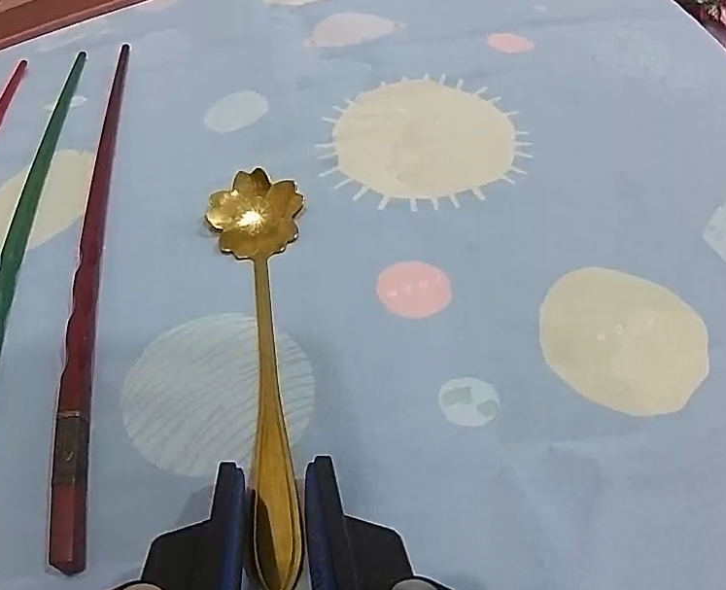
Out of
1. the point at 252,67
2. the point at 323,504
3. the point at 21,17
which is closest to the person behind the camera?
the point at 323,504

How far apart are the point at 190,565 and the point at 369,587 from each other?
26 mm

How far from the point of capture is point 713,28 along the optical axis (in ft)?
2.317

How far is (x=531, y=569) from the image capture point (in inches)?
4.37

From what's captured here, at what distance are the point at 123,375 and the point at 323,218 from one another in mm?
73

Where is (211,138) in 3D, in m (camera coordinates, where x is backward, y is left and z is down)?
(-0.207, 0.053, -0.057)

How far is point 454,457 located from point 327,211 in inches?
3.31

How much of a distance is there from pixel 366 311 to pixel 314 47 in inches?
5.62

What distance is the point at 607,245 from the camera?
6.45 inches

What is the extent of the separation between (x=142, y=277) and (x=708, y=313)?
0.162 meters

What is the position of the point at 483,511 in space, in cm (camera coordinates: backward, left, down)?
(-12.0, -2.6, 4.5)

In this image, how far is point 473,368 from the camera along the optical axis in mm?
142

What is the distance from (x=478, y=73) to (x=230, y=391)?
15.6 centimetres

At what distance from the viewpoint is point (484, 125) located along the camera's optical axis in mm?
200

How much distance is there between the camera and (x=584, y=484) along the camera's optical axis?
0.121 m

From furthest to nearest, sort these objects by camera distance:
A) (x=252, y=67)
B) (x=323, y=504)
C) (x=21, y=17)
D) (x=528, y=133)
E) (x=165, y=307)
(x=21, y=17), (x=252, y=67), (x=528, y=133), (x=165, y=307), (x=323, y=504)

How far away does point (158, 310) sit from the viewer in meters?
0.160

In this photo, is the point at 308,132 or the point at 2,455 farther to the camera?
the point at 308,132

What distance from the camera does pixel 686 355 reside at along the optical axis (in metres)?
0.140

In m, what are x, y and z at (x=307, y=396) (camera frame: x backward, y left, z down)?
(-0.140, 0.013, 0.024)

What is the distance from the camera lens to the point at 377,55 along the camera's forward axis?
0.767 feet

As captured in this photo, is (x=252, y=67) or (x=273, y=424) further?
(x=252, y=67)
